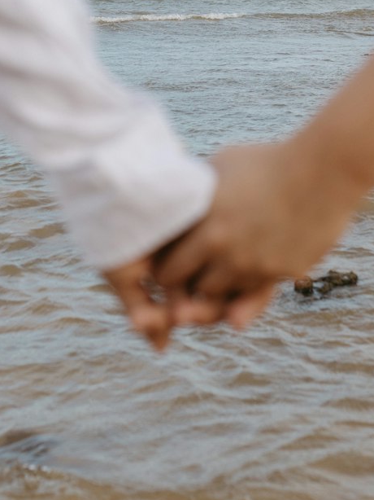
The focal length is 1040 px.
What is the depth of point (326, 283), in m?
3.43
